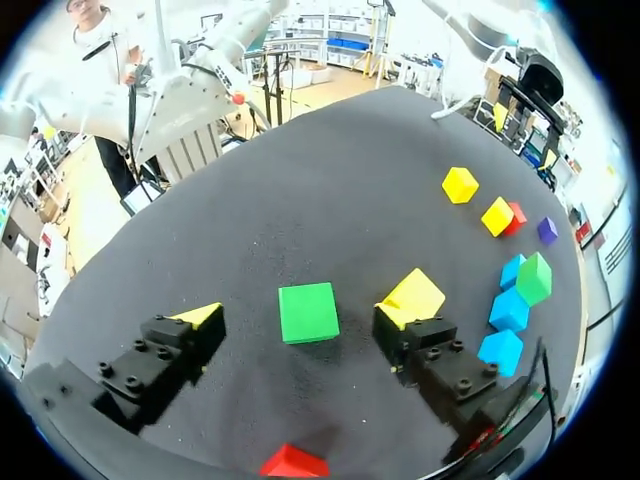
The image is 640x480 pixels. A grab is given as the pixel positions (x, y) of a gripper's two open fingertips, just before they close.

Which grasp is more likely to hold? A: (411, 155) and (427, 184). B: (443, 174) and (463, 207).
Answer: B

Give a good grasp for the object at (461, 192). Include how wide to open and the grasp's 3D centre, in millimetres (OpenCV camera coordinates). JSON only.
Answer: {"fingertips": [[431, 182], [480, 198]], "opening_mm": 80, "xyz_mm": [179, -50, 200]}

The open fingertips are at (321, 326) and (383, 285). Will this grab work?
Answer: No

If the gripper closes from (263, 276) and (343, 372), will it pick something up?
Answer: Yes

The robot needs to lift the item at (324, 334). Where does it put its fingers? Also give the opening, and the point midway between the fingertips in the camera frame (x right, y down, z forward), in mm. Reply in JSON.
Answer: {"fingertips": [[265, 322], [347, 313]], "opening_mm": 52, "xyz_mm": [0, 54, 124]}

